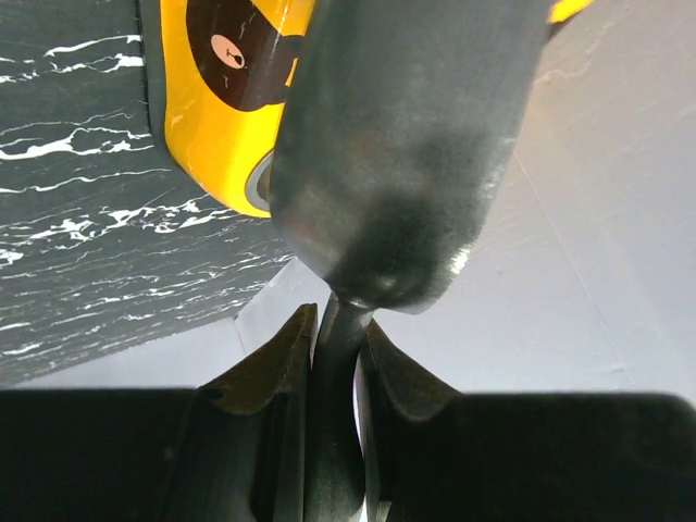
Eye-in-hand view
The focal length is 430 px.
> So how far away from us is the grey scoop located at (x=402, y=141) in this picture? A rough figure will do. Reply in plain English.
The grey scoop located at (x=402, y=141) is at a depth of 9 cm.
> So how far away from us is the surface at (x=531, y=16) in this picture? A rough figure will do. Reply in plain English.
The surface at (x=531, y=16) is at a depth of 8 cm.
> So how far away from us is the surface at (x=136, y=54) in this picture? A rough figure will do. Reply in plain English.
The surface at (x=136, y=54) is at a depth of 18 cm.
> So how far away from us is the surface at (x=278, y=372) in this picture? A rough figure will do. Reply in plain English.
The surface at (x=278, y=372) is at a depth of 9 cm.
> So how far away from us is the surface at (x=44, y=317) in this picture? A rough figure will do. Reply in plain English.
The surface at (x=44, y=317) is at a depth of 45 cm.
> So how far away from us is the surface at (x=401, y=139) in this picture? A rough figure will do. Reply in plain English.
The surface at (x=401, y=139) is at a depth of 9 cm.
